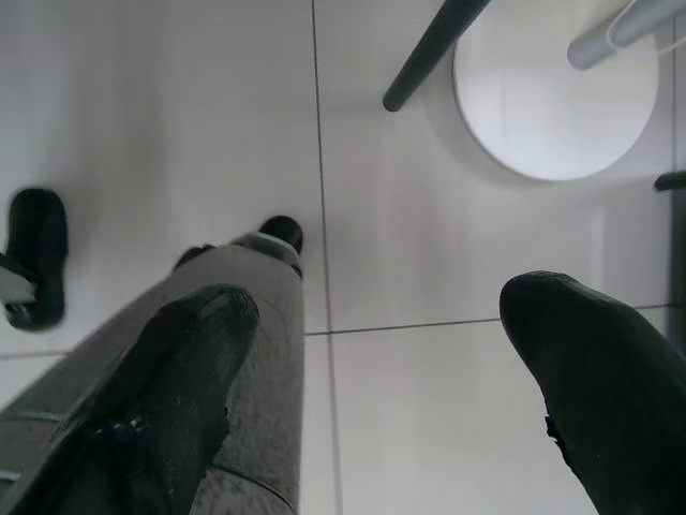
Q: Depth reading at the spot at column 482, row 216? Tell me briefly.
A: Approximately 63.4 cm.
Q: Assess if the spot at column 515, row 307 is at a larger distance from the camera than the spot at column 602, row 78. Answer yes or no.
A: no
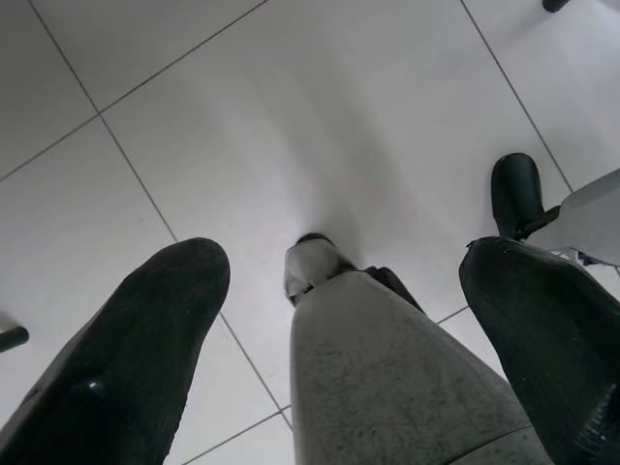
Q: Depth reading at the spot at column 261, row 178? Tell me briefly.
A: Approximately 60.1 cm.
Q: Assess if the spot at column 597, row 400 is at a larger distance from the camera than the spot at column 198, row 149. Answer yes or no.
A: no
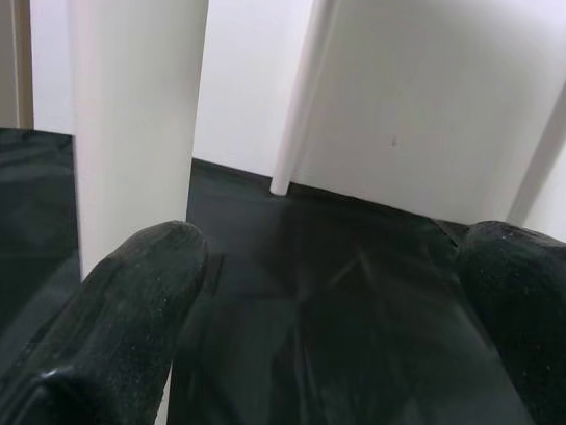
Q: Depth reading at the spot at column 377, row 393? Tell me briefly.
A: Approximately 33.1 cm.
Q: Assess if the spot at column 186, row 244 is at a larger distance from the camera than the spot at column 307, row 24. Answer yes or no.
A: no
